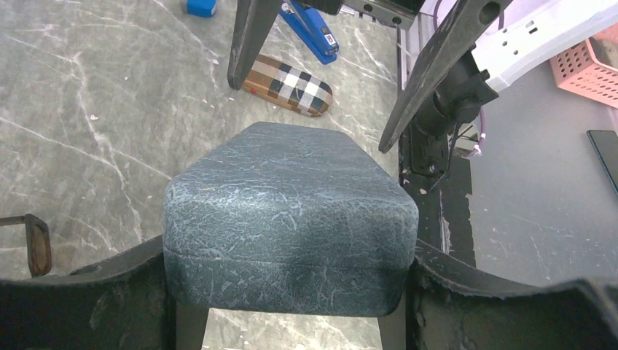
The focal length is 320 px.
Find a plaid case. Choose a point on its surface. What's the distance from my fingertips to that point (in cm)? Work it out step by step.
Where the fingertips would meet: pixel (295, 214), depth ~ 14.9 cm
Plaid case: pixel (286, 85), depth ~ 47.6 cm
Ahead = object depth - fingertip depth = 47.6 - 14.9 = 32.7 cm
Right of the fingertips ~ -2.6 cm
Down from the fingertips ~ -15.5 cm
Straight-line distance = sqrt(ahead**2 + right**2 + down**2) = sqrt(32.7**2 + (-2.6)**2 + (-15.5)**2) = 36.3 cm
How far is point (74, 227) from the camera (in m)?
0.369
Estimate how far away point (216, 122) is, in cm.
46.5
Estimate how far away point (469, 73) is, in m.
0.413
